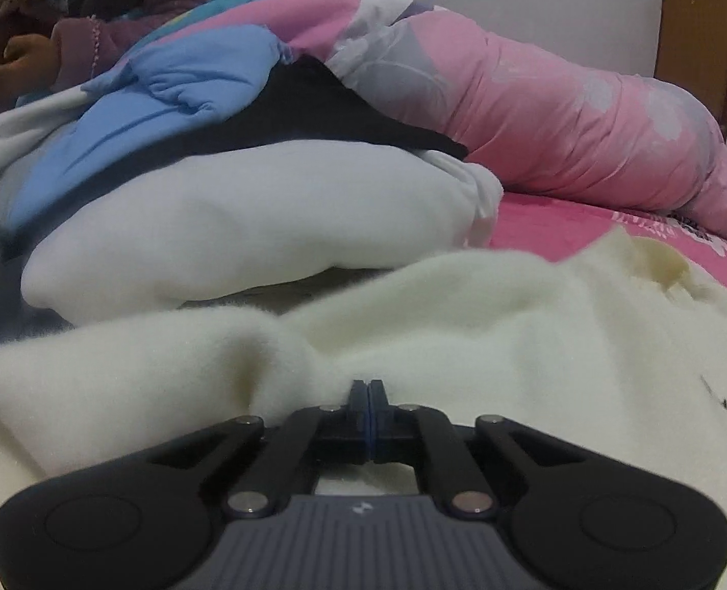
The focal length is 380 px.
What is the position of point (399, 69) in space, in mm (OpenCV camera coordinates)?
(36, -224, 328)

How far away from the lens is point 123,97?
165mm

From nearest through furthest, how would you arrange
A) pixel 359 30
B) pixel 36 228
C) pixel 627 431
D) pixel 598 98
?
pixel 36 228, pixel 627 431, pixel 359 30, pixel 598 98

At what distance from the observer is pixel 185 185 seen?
13.2 centimetres

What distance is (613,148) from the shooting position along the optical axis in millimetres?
397

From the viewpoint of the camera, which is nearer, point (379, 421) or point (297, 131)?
point (379, 421)

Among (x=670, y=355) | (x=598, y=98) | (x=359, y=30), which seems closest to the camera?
(x=670, y=355)

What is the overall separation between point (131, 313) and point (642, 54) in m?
2.891

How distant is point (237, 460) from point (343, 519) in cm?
3.2

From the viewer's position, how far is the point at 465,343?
0.182m

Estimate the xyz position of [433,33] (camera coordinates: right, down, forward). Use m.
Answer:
(0.078, -0.290, 0.345)

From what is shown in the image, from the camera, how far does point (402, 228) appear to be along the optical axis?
0.591 feet

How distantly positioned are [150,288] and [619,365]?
0.795 feet

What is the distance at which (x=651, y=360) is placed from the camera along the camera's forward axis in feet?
0.602

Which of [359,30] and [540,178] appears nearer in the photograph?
[359,30]

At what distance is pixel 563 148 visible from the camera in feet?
1.275

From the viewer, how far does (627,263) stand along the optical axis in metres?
0.275

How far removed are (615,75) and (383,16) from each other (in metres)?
0.407

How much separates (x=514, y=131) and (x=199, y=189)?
356mm

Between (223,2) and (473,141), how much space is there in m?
0.361

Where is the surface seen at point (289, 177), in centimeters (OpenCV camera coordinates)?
(-3.1, -5.0, 15.3)

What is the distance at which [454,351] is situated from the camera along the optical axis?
175mm

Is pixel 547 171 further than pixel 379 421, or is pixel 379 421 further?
pixel 547 171
